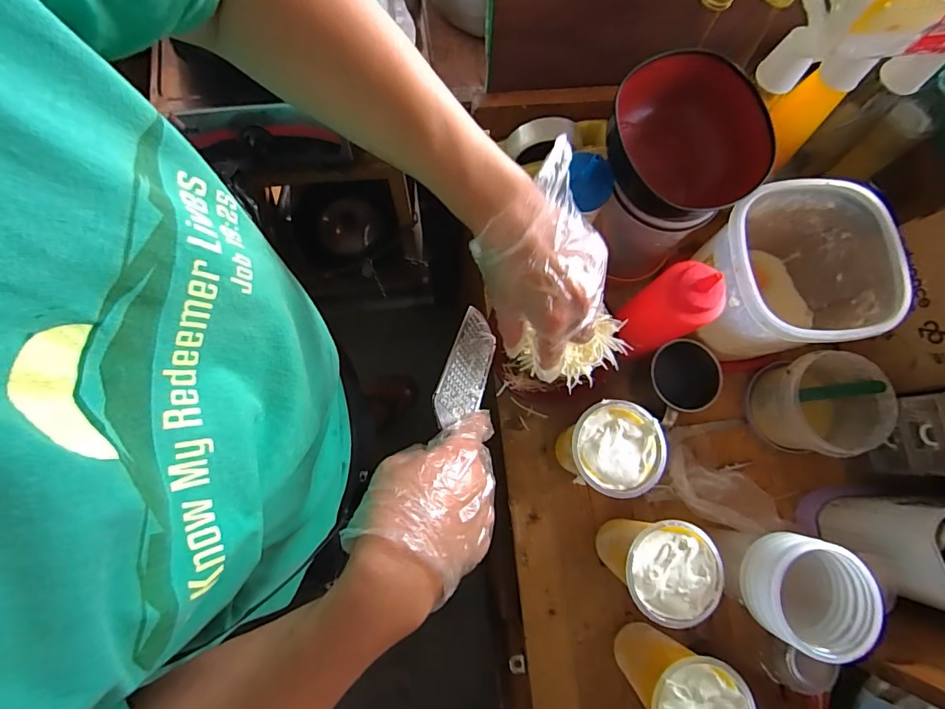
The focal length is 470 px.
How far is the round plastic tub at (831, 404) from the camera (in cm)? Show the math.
Opposite edges: (745, 407), (898, 407)
True span: about 18.6 cm
Span in pixels = 898 - 745 = 153 px
Depth = focal length * true span / span in pixels = 470 * 18.6 / 153 = 57.1 cm
